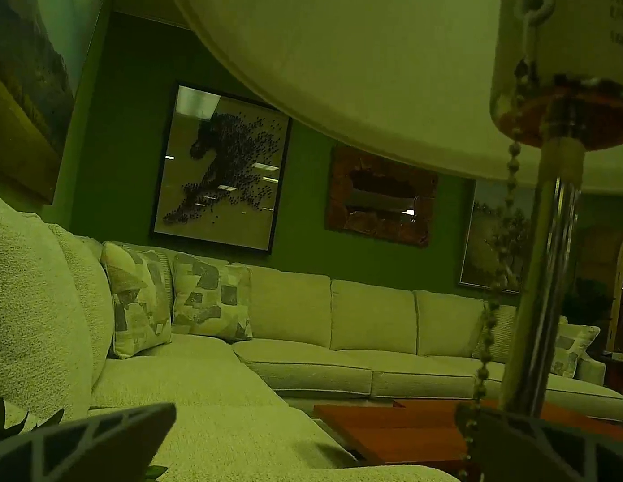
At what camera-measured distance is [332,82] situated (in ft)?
0.63

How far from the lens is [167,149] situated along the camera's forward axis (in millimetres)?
2534

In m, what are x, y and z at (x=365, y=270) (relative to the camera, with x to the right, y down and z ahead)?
(0.370, 0.191, 2.957)

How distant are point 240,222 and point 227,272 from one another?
51.9cm

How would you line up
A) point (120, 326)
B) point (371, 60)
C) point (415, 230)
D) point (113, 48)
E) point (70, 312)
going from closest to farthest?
point (371, 60) → point (70, 312) → point (120, 326) → point (113, 48) → point (415, 230)

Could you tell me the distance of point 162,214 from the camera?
2505 mm

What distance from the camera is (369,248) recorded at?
2.98 metres

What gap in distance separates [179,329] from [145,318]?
0.43m

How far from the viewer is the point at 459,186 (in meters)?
3.26

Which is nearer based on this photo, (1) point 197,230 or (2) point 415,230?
(1) point 197,230

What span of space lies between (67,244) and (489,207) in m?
3.01

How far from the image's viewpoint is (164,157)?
8.293 ft

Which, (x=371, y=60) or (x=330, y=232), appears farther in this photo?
(x=330, y=232)

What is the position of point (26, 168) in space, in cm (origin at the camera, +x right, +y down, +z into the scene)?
(-92.9, -24.8, 135.8)

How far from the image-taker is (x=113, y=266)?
154.6 centimetres

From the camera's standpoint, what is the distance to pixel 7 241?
525 mm

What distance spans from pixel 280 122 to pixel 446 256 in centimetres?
152.4

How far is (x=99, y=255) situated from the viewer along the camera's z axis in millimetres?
1559

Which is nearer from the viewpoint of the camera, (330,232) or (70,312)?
(70,312)

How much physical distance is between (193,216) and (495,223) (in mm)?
2242

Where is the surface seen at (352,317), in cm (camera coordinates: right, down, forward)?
(25.6, 45.8, 260.7)

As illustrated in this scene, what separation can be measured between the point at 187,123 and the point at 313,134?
31.36 inches

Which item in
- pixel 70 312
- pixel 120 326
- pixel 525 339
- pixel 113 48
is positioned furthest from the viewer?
pixel 113 48
